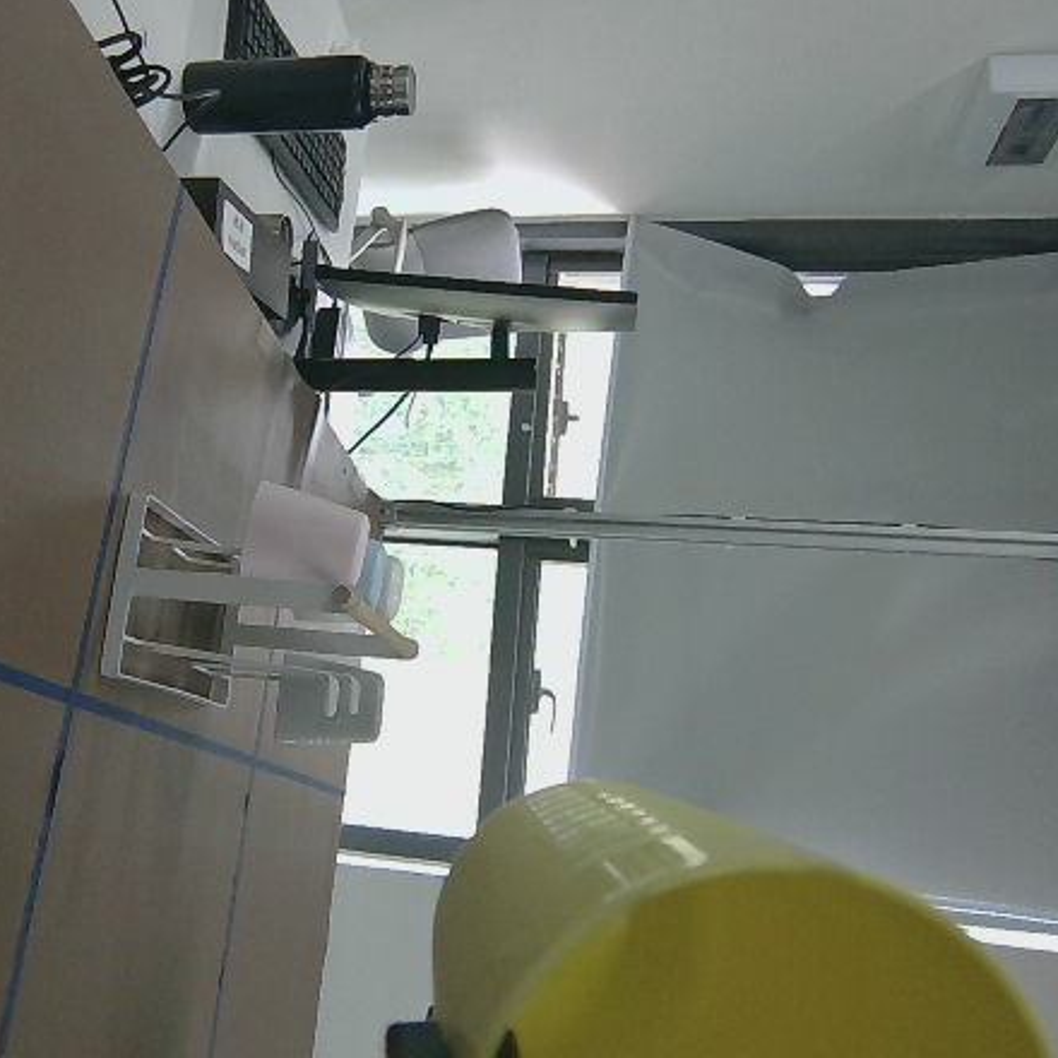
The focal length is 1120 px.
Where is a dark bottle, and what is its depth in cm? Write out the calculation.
Pixel: (292, 94)
Endpoints: (183, 99), (412, 90)
Span in the image = √((412 - 183)² + (99 - 90)²) = 229 px
Actual span ≈ 22.7 cm
Depth = focal length · actual span / span in the image = 1120 · 22.7 / 229 = 111.0 cm
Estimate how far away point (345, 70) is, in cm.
107.3
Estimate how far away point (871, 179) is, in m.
2.781
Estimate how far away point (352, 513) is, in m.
0.814
